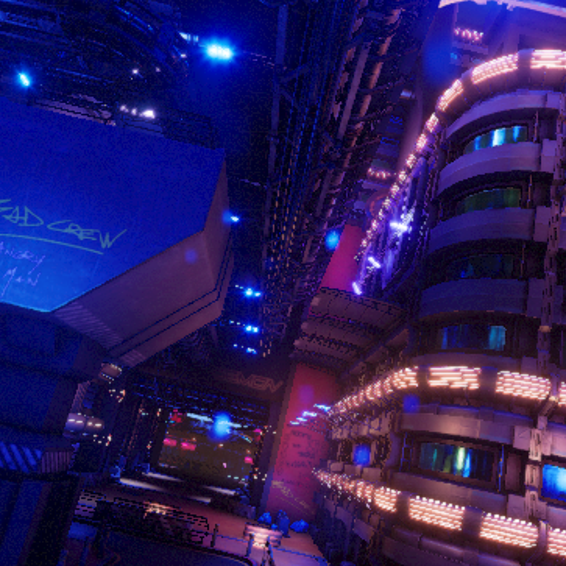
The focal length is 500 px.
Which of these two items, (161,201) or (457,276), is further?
(457,276)

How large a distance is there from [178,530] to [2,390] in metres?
12.8

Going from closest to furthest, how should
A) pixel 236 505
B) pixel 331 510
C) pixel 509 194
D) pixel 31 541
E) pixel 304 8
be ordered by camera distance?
1. pixel 304 8
2. pixel 31 541
3. pixel 509 194
4. pixel 331 510
5. pixel 236 505

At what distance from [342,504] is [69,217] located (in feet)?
73.0

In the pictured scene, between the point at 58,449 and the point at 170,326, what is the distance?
21.8 feet

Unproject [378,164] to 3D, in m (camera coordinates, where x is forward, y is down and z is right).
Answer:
(56.96, -13.03, 10.64)

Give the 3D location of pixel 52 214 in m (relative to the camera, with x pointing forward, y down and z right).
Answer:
(14.74, -1.94, -6.71)

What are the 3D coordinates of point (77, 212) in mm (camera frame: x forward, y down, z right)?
(14803, -1991, -6014)

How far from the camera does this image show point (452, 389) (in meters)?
17.8

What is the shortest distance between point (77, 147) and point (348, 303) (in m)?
13.7

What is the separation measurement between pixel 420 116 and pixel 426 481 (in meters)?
36.7

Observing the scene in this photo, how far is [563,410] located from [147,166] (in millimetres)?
15946

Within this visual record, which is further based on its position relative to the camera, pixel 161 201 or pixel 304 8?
pixel 161 201

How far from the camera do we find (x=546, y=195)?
20.0 metres

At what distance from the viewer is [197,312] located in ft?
70.7

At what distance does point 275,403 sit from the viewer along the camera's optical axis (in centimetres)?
4171

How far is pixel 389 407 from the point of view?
23703 millimetres

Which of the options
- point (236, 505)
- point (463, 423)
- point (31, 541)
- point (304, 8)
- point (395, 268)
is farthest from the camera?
point (236, 505)

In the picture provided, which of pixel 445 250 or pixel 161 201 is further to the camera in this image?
pixel 445 250

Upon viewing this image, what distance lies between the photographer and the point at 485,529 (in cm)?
1513

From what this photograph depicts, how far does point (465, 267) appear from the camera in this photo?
2063 centimetres

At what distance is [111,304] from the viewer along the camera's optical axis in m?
15.9

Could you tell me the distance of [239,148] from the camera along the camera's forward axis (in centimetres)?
2563
